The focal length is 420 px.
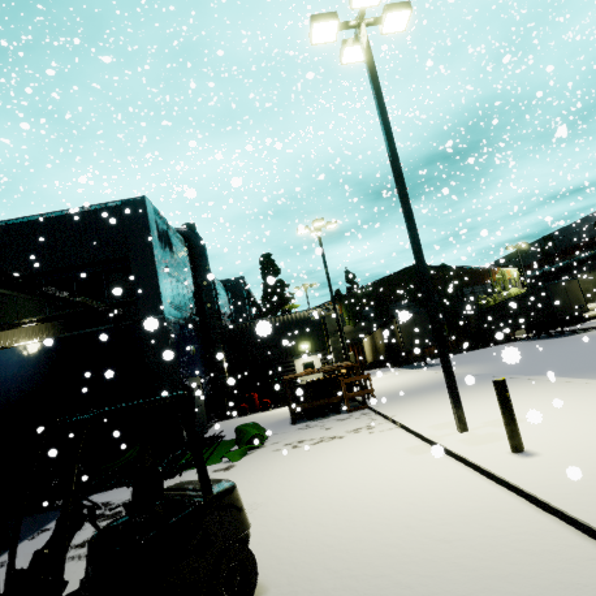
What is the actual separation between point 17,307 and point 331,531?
1640 centimetres

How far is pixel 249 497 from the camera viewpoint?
25.8ft

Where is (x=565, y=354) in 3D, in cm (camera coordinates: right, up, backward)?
(1316, -279, -1999)

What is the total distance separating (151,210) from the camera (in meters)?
18.0

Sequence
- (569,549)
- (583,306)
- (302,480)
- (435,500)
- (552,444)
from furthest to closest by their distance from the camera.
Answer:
(583,306) → (302,480) → (552,444) → (435,500) → (569,549)

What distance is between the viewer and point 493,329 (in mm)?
40358

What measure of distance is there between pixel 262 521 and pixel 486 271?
4654 cm

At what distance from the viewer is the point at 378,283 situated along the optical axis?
4645 cm

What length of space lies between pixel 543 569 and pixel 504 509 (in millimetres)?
1375

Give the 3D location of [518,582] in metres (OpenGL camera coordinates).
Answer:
(1.95, -2.51, -3.60)

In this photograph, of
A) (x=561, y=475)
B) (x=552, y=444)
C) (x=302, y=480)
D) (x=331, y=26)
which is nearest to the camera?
(x=561, y=475)

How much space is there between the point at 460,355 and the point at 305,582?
33086 millimetres

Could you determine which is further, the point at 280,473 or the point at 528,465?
the point at 280,473

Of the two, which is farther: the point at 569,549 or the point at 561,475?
the point at 561,475

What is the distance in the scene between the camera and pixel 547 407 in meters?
9.02

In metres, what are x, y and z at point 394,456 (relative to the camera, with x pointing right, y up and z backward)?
(2.00, -3.24, -8.47)

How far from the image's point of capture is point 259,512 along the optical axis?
22.8ft

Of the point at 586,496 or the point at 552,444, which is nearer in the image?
the point at 586,496

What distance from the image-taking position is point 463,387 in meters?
14.8

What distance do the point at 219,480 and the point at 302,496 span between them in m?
3.12

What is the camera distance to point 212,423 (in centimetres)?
2161

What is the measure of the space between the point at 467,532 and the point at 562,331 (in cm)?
3545

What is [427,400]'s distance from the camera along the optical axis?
1370cm
